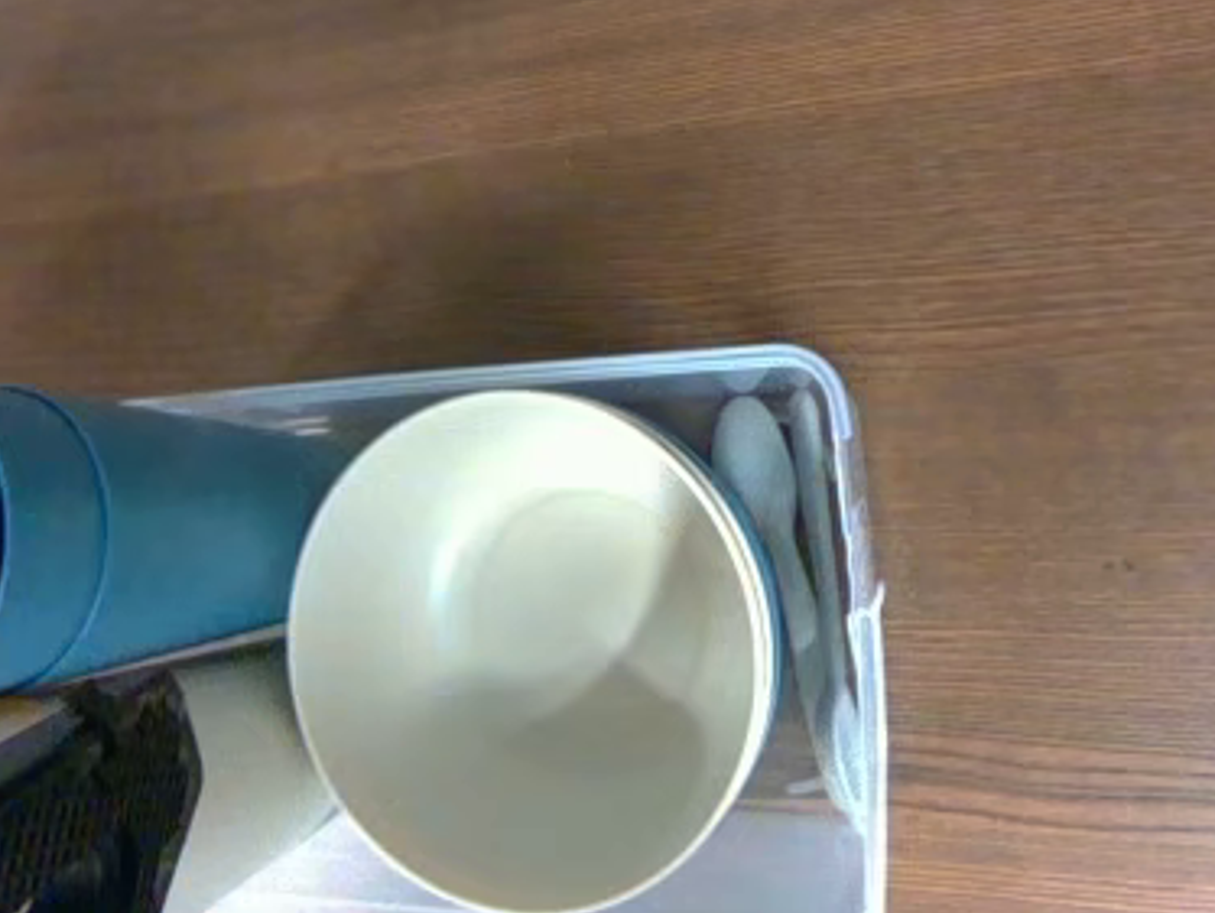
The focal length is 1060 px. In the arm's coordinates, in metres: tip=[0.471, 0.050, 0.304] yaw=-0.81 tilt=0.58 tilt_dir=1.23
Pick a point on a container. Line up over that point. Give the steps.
Container: at (787, 869)
Going straight down, the gripper lands at: (942, 499)
Error right in the picture ≈ -0.059 m
Error up in the picture ≈ -0.144 m
Picture right, in the arm's axes = (cos(yaw), sin(yaw)) = (cos(-0.81), sin(-0.81)) = (0.689, -0.724)
Picture up, in the arm's axes = (-sin(yaw), cos(yaw)) = (0.724, 0.689)
Move = error right × picture right + error up × picture up = -0.059 × (0.689, -0.724) + (-0.144) × (0.724, 0.689) = (-0.145, -0.056) m
Target = tip + move = (0.471, 0.050) + (-0.145, -0.056) = (0.326, -0.006) m
Length of the move = √((-0.145)² + (-0.056)²) = 0.155 m
Already lined up (within 0.02 m)? 0.155 ≥ 0.02, so no
